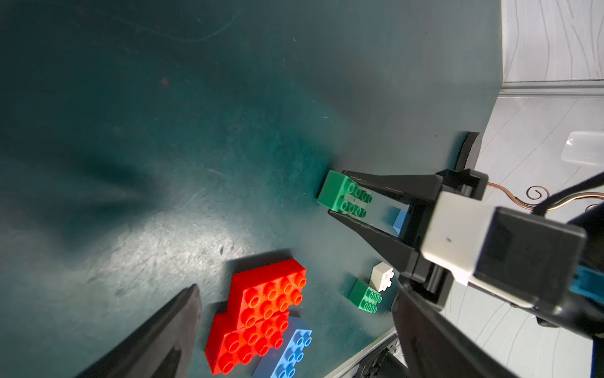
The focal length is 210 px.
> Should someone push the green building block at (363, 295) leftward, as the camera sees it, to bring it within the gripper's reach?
Yes
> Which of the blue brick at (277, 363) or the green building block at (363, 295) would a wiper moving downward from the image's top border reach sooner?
The green building block
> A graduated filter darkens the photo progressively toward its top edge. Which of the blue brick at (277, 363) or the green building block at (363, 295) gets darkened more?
The green building block
